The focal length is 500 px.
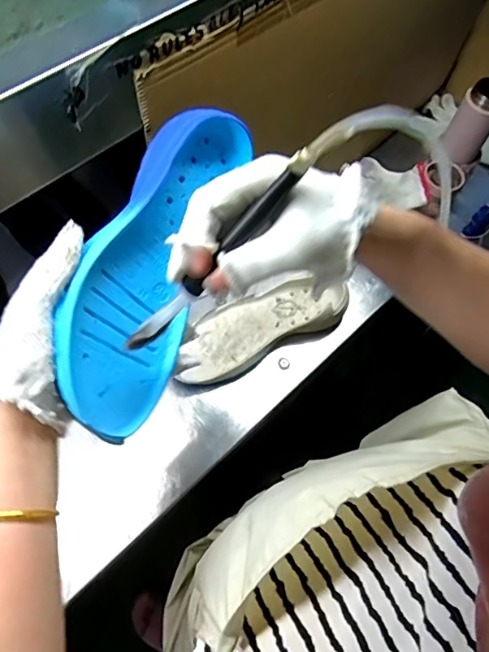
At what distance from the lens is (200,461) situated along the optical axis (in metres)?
0.692

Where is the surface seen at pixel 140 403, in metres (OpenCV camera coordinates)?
(-0.074, 0.056, 0.361)

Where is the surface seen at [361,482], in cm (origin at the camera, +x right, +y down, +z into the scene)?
(6.0, 8.1, 26.1)

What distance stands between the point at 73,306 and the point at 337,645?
0.793 ft

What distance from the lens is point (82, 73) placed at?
0.384 meters

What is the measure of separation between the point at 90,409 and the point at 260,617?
16.1 cm

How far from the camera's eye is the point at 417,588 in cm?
24.4

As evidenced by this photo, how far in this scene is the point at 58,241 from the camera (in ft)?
1.073

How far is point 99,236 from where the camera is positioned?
0.345m

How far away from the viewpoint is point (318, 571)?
0.876ft

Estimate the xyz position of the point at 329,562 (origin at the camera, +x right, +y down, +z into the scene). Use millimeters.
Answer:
(45, 126, 269)

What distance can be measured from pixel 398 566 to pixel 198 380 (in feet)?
1.495

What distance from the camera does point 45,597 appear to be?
0.290 meters

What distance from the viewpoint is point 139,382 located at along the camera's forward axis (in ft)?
1.209

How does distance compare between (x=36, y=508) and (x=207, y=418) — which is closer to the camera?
(x=36, y=508)

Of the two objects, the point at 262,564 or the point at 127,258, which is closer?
the point at 262,564

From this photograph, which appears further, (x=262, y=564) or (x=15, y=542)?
(x=15, y=542)

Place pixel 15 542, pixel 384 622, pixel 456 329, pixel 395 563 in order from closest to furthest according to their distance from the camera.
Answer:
pixel 384 622
pixel 395 563
pixel 15 542
pixel 456 329

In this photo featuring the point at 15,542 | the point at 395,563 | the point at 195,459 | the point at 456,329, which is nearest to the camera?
the point at 395,563

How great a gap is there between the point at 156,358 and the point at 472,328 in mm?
228

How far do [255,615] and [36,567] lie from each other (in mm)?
131

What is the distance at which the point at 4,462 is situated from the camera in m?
0.302

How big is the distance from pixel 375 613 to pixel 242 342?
51.0 cm
